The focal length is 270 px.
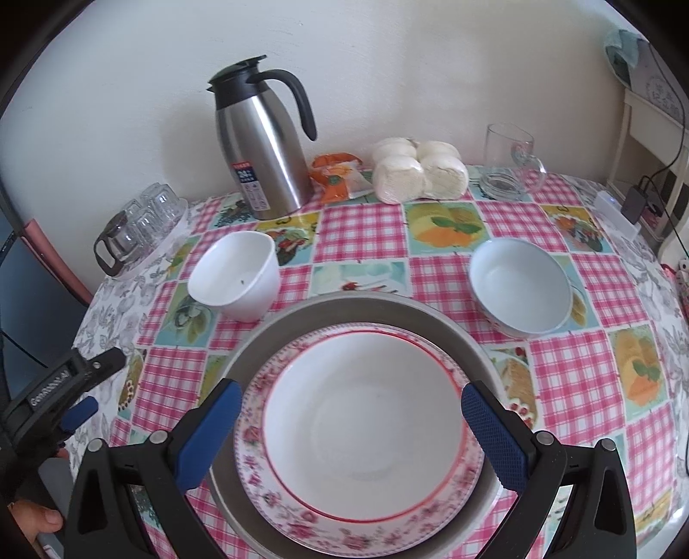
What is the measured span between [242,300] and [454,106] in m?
0.51

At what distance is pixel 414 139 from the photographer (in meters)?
0.38

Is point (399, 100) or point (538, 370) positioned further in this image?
point (399, 100)

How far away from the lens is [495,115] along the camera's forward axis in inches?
14.56

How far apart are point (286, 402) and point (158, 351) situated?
0.25 meters

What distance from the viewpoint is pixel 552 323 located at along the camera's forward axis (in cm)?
19.3

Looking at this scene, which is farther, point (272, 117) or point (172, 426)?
point (272, 117)

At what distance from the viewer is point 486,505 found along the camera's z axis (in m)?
0.12

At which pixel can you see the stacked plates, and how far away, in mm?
[366,429], 190 mm

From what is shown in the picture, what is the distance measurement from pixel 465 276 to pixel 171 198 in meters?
0.62

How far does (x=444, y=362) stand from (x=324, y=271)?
0.20m

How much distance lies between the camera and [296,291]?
32.3 cm

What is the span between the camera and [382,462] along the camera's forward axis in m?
0.17

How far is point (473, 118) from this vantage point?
38.7 cm

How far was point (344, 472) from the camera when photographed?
171 mm

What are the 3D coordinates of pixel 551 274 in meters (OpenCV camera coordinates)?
(0.212, -0.030, 0.218)

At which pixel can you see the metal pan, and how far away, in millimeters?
(240,357), 211 millimeters

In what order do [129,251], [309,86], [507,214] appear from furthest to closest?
[129,251], [309,86], [507,214]

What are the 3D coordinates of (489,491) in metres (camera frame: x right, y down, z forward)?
(0.092, 0.124, 0.123)
